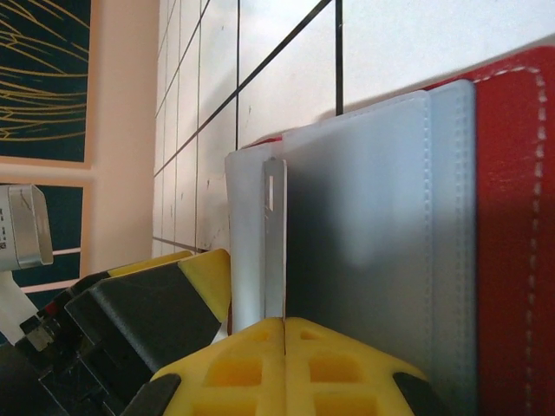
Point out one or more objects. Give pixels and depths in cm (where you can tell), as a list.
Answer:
- card holder [381, 217]: 8.6 cm
- credit card [275, 238]

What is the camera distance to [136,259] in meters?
0.614

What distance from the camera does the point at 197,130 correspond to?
29.4 centimetres

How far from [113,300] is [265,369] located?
9.7 cm

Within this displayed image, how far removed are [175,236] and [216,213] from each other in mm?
158

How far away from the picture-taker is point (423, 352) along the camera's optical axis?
0.242ft

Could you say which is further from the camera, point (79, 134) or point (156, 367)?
point (79, 134)

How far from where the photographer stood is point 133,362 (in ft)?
0.463

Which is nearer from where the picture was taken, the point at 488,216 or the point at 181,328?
the point at 488,216

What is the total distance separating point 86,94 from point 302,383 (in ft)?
2.212

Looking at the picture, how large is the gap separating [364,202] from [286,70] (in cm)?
8.2

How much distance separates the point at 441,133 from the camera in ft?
0.228

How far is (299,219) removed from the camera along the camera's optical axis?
0.119 meters

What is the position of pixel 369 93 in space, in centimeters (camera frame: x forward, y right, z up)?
(9.9, 2.7, 3.4)

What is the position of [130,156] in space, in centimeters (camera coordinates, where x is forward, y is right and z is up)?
(61.6, -26.5, 10.0)

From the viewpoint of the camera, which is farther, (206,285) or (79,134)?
(79,134)

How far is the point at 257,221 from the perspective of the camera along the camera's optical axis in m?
0.134

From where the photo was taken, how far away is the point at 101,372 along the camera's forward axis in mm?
138
